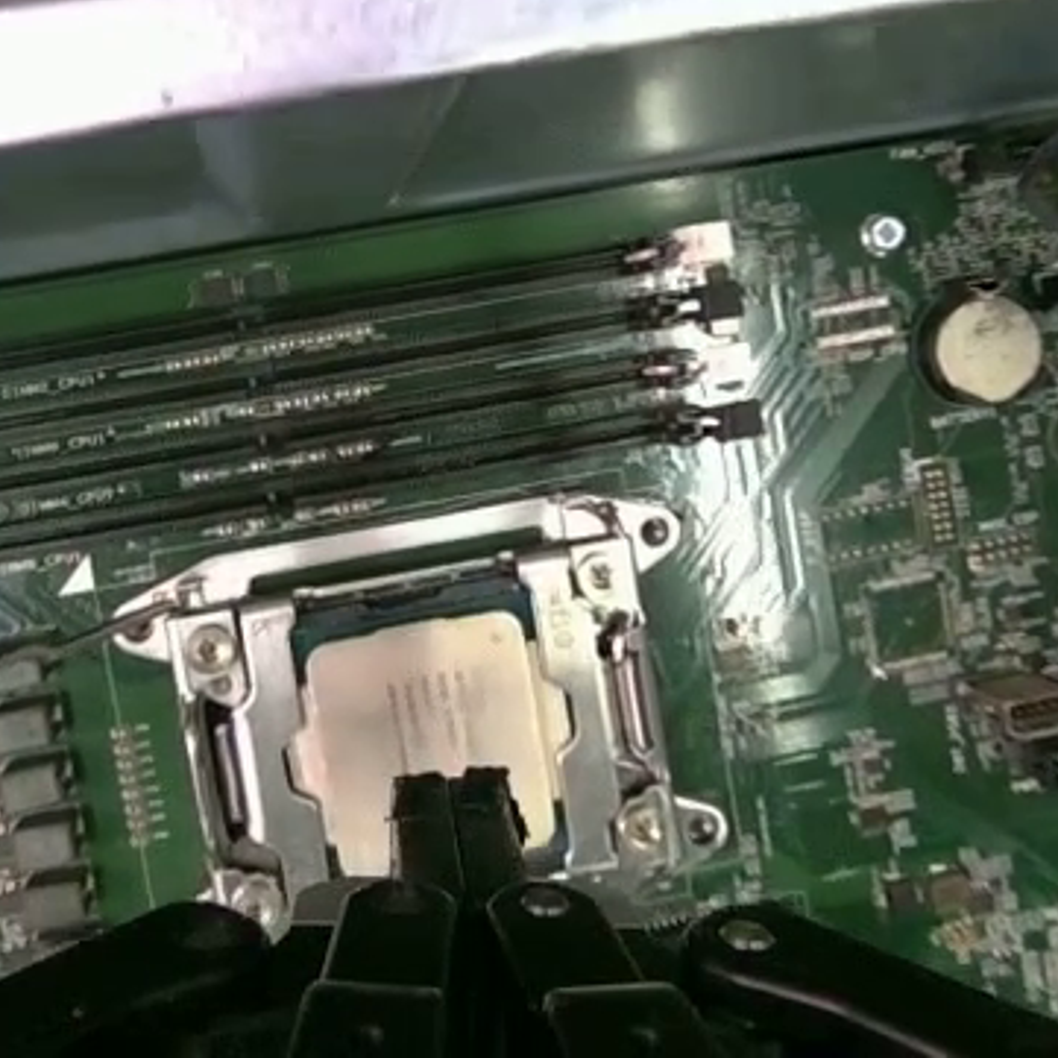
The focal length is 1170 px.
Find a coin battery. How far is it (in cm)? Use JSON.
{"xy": [974, 341], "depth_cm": 21.3}
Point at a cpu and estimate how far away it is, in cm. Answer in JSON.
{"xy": [402, 704], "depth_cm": 20.3}
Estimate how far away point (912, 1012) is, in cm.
9.6
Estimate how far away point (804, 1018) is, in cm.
9.9
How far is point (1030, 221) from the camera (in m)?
0.22
